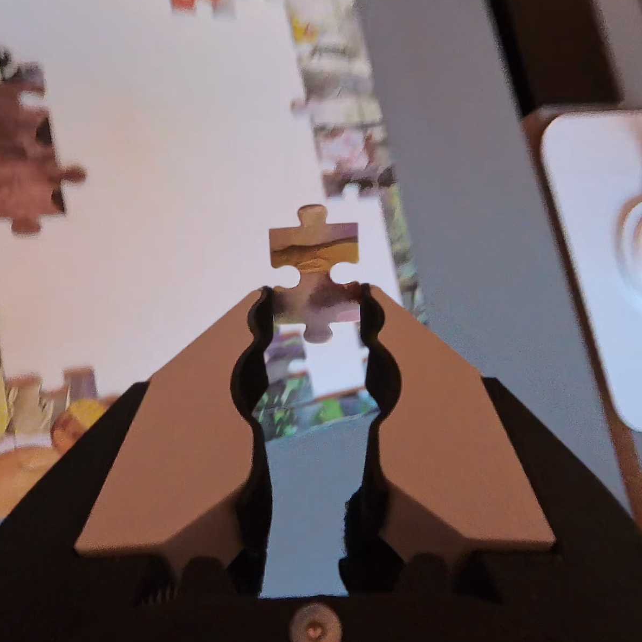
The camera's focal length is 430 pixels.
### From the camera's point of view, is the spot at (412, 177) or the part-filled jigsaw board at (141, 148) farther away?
the spot at (412, 177)

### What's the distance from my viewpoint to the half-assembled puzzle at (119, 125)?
~0.201m

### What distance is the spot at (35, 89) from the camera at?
~0.191m

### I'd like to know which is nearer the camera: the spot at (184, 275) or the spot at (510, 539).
the spot at (510, 539)

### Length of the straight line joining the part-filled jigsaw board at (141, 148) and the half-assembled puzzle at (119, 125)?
~0.013m

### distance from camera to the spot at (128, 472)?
~0.073m

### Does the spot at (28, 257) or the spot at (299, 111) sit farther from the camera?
the spot at (299, 111)

